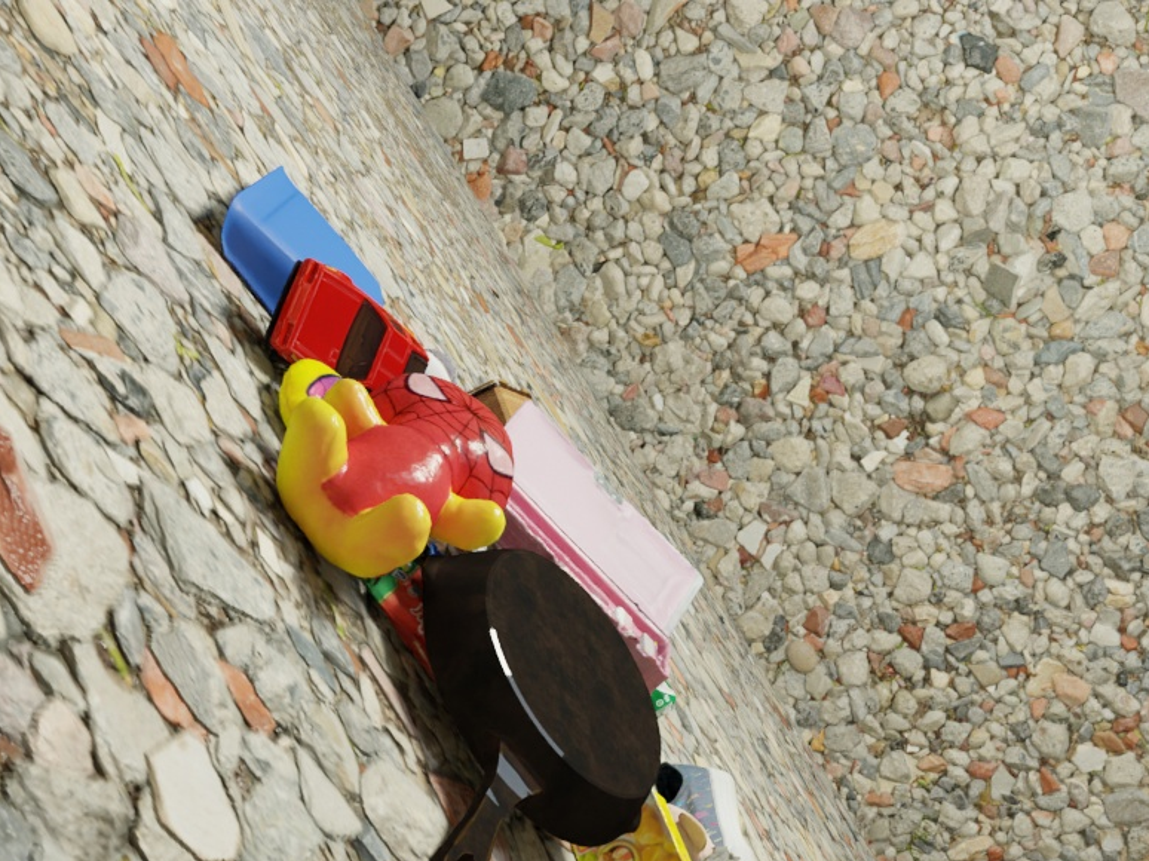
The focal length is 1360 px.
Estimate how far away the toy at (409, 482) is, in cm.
92.4
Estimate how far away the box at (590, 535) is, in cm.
113.7
